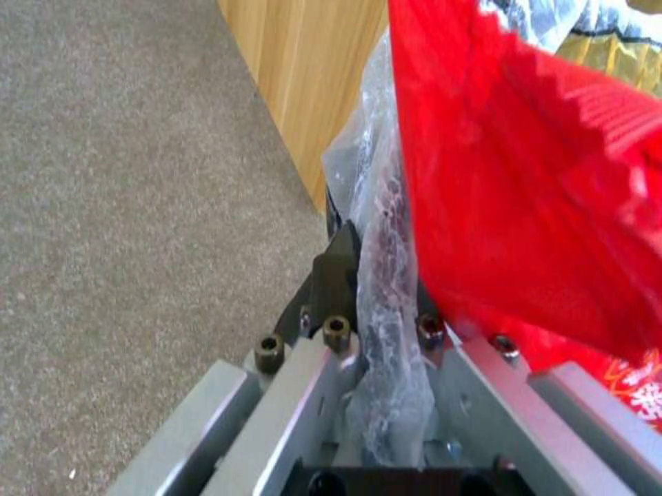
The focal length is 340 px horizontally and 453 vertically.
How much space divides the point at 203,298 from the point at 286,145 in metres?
0.224

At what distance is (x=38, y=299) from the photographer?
1.065ft

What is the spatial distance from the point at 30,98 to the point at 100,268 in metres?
0.217

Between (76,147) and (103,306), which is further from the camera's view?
(76,147)

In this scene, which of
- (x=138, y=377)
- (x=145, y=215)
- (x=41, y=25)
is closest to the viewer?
(x=138, y=377)

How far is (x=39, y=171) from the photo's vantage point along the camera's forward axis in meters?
0.382

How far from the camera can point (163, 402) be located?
12.57 inches

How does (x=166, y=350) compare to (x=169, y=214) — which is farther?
(x=169, y=214)

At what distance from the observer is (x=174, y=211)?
0.412 m

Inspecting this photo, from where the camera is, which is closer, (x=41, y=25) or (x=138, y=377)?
(x=138, y=377)

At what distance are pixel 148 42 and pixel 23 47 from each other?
15.5 cm

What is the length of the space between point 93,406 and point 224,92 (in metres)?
0.374

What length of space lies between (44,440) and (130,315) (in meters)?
0.102

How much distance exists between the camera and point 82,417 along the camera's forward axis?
0.295 metres

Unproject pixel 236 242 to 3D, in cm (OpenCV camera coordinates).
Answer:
(-11.6, -0.7, 42.0)

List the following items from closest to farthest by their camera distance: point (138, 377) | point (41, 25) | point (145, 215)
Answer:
1. point (138, 377)
2. point (145, 215)
3. point (41, 25)

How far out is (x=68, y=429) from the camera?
0.945 feet

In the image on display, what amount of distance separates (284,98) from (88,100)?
0.261 meters

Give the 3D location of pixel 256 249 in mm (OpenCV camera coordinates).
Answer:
(-92, 1, 423)

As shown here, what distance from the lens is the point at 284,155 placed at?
1.665 ft

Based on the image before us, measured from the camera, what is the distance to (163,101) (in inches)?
19.01

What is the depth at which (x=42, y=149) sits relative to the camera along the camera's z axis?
395 mm

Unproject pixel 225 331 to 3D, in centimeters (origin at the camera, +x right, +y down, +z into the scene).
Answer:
(-11.3, 6.7, 36.8)
